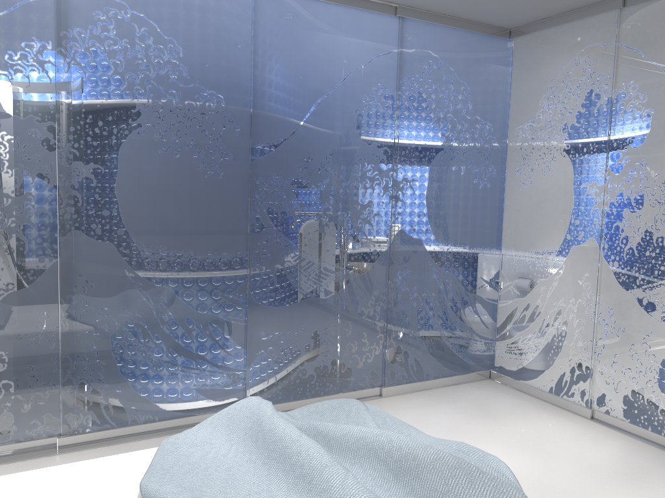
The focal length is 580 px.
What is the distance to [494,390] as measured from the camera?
173 inches

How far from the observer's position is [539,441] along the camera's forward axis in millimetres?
3491

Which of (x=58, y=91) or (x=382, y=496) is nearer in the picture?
(x=382, y=496)

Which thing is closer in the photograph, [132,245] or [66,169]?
[66,169]

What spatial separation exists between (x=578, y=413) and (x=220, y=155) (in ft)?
9.63

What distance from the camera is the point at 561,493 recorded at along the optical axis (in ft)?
9.48

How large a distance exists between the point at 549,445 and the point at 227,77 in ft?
9.58

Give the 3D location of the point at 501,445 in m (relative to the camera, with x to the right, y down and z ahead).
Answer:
(1.00, 1.17, 3.43)

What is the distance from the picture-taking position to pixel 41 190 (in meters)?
3.04

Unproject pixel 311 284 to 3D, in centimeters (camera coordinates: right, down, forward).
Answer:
(-14, 23, 382)

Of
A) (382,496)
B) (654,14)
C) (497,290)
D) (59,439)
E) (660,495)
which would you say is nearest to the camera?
(382,496)

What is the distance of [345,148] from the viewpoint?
384 centimetres

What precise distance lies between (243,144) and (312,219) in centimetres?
66

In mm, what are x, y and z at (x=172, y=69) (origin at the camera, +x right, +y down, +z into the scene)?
(-911, -1025, 3276)

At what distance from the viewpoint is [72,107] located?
3.05 meters

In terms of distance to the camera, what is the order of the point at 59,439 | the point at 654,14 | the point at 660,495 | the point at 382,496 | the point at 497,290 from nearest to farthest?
the point at 382,496 → the point at 660,495 → the point at 59,439 → the point at 654,14 → the point at 497,290

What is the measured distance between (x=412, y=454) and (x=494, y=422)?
78.0 inches

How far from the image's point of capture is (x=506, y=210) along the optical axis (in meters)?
4.48

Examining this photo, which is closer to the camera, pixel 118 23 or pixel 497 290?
pixel 118 23

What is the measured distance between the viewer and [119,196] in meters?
3.20

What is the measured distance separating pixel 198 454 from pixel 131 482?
26 centimetres

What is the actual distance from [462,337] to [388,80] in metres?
2.02

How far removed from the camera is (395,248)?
409cm
